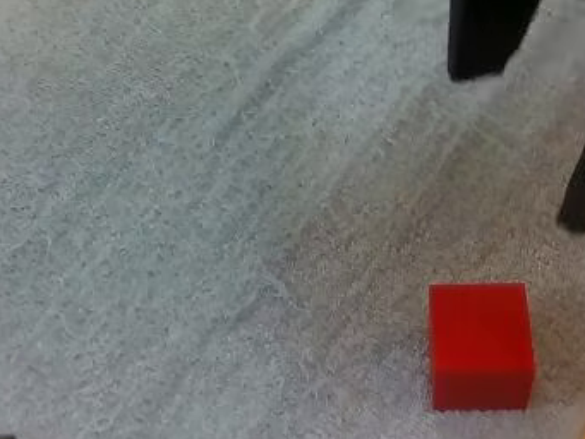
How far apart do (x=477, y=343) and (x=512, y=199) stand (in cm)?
10.4

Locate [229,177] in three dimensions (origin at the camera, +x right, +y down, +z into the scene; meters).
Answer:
(-0.032, -0.021, 0.521)

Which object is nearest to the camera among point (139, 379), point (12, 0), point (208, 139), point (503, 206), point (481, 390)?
point (481, 390)

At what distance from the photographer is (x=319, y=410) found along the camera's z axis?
1.482 feet

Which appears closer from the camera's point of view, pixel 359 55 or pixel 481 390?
pixel 481 390

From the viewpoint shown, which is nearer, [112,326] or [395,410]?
[395,410]

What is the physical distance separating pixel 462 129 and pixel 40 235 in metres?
0.215

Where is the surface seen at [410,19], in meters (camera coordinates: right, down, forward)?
(0.065, -0.109, 0.567)

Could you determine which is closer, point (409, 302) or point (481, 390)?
point (481, 390)

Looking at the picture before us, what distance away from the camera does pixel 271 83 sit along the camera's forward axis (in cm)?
55.1

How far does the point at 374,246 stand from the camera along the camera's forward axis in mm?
493

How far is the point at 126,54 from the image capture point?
57.1cm

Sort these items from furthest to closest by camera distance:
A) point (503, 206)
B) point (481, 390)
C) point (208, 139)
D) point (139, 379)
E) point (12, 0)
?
point (12, 0) > point (208, 139) > point (503, 206) > point (139, 379) > point (481, 390)

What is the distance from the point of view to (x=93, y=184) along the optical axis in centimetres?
52.6

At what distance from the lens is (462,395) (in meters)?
0.434

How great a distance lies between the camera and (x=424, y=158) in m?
0.517

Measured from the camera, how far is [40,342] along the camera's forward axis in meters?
0.481

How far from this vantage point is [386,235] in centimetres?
49.5

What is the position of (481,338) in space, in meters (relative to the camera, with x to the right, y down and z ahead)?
(0.076, 0.048, 0.420)

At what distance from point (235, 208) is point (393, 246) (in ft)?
0.262

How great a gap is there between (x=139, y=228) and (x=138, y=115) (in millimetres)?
70

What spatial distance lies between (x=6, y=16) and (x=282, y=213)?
0.212 metres

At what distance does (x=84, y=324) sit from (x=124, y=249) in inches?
1.65
